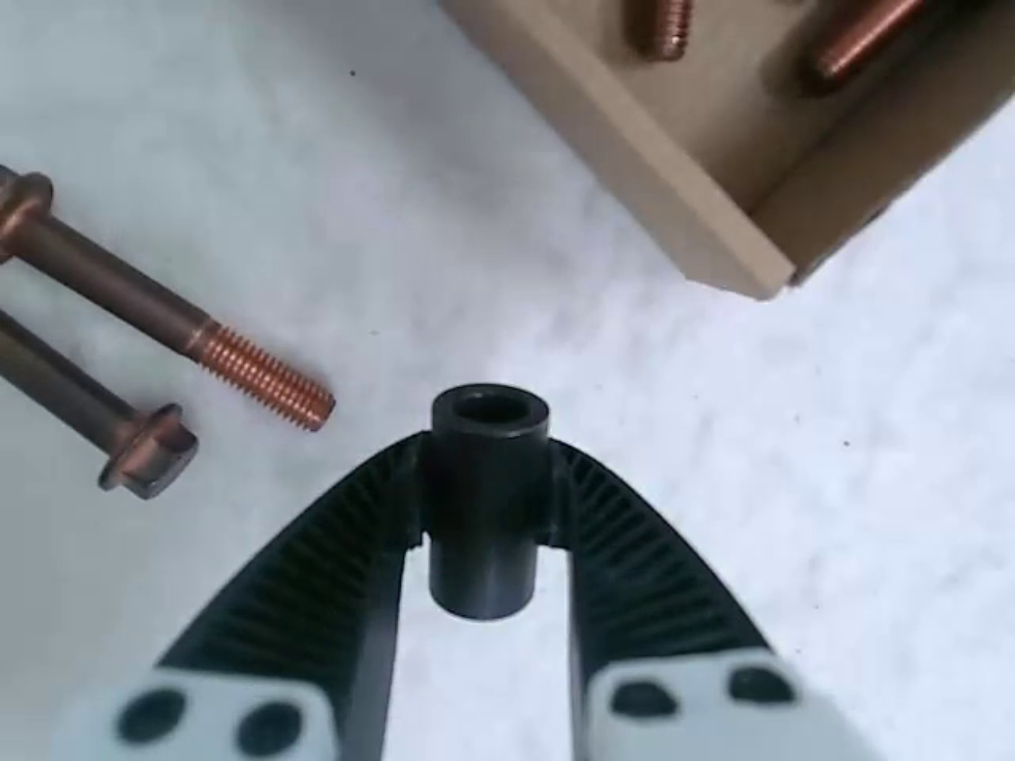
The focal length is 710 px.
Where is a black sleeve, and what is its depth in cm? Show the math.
Location: (490, 547)
Edge pixels: (486, 384), (486, 620)
Span in the image = 620 − 384 = 236 px
Actual span ≈ 4.0 cm
Depth = focal length × actual span ÷ span in the image = 710 × 4.0 ÷ 236 = 12.0 cm
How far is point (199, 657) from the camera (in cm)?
7.9
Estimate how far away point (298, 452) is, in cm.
15.3
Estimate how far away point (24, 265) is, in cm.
14.4
